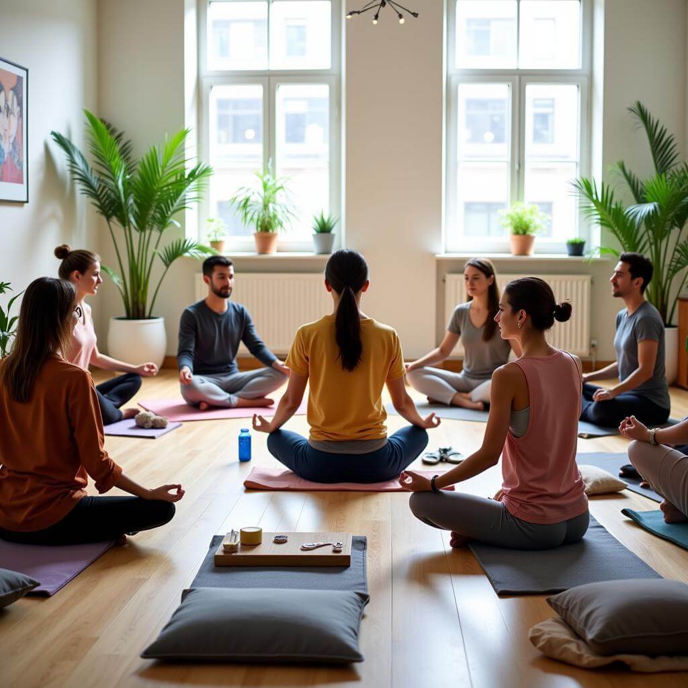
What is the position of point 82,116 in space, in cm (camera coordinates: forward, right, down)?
(696, -210, -182)

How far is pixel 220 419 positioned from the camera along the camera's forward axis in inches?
205

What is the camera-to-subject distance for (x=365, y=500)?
3.51 metres

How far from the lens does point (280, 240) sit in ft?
24.9

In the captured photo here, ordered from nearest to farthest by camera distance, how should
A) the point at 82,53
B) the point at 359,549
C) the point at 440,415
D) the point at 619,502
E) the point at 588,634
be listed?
1. the point at 588,634
2. the point at 359,549
3. the point at 619,502
4. the point at 440,415
5. the point at 82,53

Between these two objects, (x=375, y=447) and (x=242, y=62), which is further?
(x=242, y=62)

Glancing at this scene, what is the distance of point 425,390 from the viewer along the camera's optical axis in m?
5.71

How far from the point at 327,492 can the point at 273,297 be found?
3.84 meters

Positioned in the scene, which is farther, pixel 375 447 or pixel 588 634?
pixel 375 447

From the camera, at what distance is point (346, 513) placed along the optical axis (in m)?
3.33

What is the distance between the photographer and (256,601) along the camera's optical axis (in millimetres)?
2225

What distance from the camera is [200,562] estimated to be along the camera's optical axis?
2.79m

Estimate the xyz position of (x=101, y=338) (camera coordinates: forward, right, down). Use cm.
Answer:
(745, -208, -4)

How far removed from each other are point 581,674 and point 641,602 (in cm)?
24

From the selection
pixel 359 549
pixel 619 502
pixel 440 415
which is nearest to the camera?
pixel 359 549

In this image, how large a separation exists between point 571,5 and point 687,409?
372 centimetres

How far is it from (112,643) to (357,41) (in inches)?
228

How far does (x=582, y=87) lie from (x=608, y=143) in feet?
2.11

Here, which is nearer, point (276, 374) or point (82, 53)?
point (276, 374)

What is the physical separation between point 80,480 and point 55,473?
10 cm

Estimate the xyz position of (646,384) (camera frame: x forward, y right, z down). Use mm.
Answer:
(4664, 1621, 218)

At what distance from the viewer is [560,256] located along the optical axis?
712 cm

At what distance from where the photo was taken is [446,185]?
7434mm
